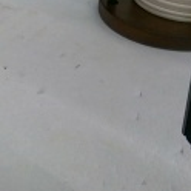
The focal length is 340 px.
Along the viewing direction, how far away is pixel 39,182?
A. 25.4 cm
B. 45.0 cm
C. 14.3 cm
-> C
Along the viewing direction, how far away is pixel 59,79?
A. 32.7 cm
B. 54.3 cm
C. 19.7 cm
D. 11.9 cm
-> C
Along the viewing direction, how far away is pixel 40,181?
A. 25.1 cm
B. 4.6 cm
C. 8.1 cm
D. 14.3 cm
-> D
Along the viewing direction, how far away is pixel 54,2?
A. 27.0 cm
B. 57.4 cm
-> A
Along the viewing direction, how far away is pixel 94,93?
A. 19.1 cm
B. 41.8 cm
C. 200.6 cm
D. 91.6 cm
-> A
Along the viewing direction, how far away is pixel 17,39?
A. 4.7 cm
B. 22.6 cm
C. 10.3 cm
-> B
